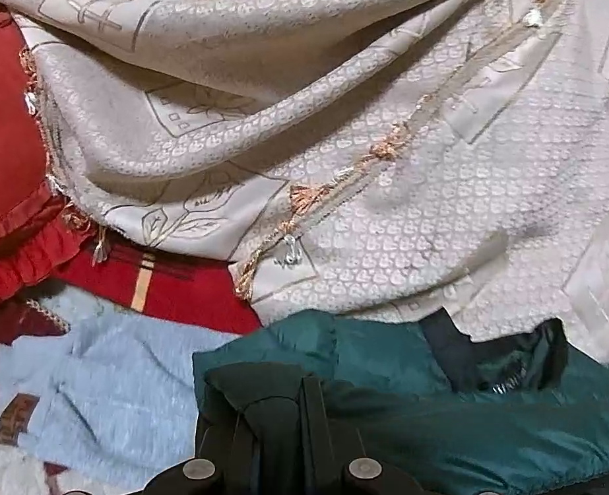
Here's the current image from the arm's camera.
Is the surface at [322, 486] nearer to the camera than the light blue garment seen at [125, 391], or the other way round? surface at [322, 486]
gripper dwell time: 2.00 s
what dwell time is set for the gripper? The gripper dwell time is 2.00 s.
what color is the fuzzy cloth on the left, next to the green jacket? It's light blue.
How much distance lies between the big beige patterned blanket seen at [349, 74] and the light blue garment seen at [125, 391], point to point? Give it in inches. Leave out the unit. 12.3
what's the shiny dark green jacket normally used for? wearing to keep warm
The surface at [366, 466] and the big beige patterned blanket seen at [349, 74]: which one is nearer to the camera? surface at [366, 466]
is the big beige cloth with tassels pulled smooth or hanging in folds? It's hanging in loose folds.
